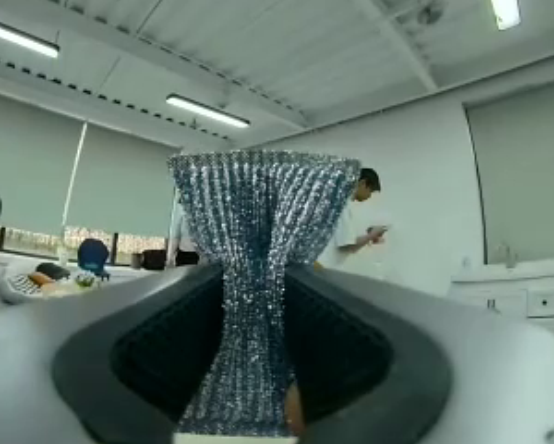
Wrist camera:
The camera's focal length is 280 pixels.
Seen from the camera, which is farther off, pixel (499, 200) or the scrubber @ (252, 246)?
pixel (499, 200)
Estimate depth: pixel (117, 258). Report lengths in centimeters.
about 416.5 centimeters
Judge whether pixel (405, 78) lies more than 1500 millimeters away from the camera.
yes
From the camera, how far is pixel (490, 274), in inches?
about 89.4 inches
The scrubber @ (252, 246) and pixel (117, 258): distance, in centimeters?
about 479.9 centimeters
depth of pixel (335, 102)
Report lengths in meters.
about 3.442 meters
